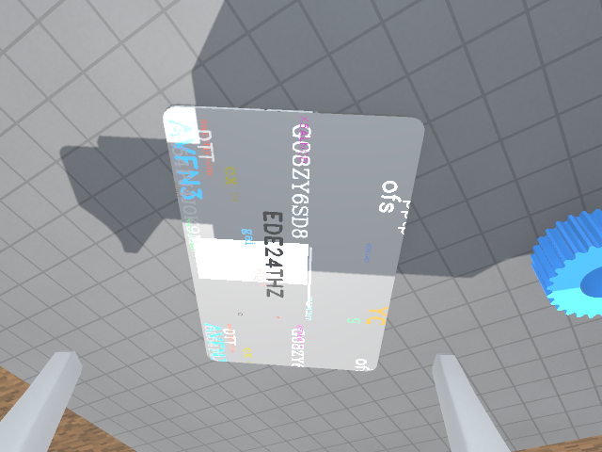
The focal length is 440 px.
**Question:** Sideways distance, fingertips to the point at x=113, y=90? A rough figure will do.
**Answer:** It's 3 centimeters to the left.

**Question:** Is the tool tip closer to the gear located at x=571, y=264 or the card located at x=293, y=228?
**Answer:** My pick is the card.

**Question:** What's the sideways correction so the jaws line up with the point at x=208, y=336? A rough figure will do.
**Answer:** Roughly 2 centimeters to the left.

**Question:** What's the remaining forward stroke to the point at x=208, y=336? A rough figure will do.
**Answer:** 3 centimeters.

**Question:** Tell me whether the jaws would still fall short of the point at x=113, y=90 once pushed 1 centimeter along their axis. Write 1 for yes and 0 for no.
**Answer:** 1

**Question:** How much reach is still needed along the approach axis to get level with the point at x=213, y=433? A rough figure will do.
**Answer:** Roughly 3 centimeters.

